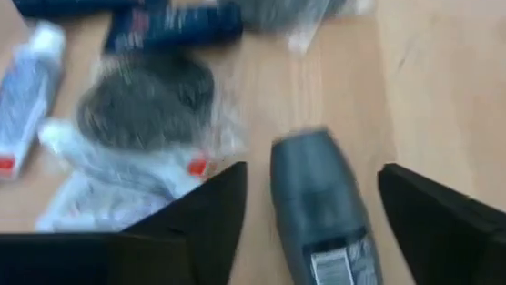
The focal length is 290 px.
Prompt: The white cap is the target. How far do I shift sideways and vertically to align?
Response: Left 6.8 inches; up 1.4 inches.

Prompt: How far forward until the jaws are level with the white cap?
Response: 4.3 inches.

